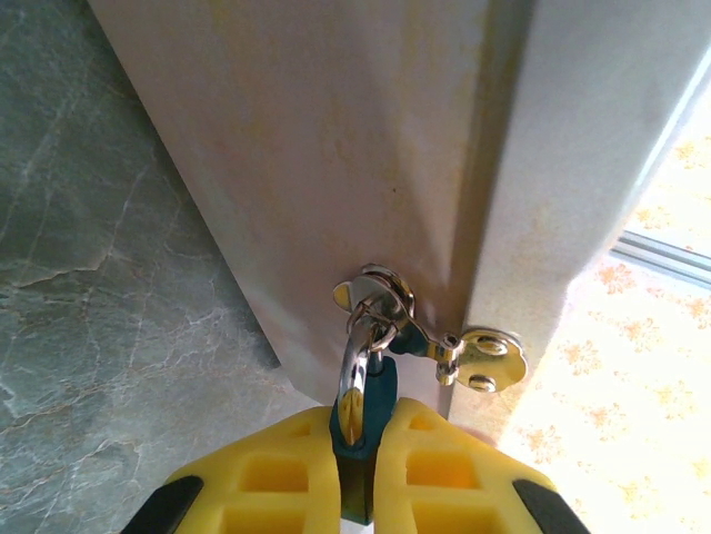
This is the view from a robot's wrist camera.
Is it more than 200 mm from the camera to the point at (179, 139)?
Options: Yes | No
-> No
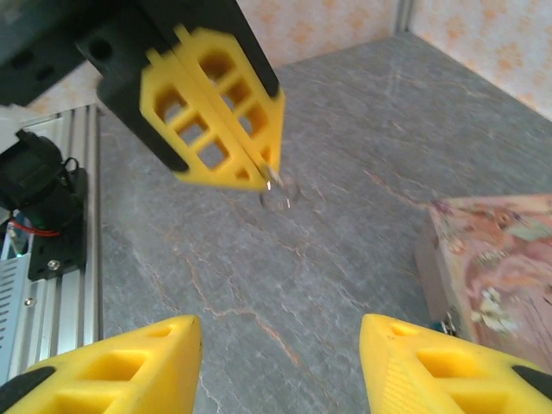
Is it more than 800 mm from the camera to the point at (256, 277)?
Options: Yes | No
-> No
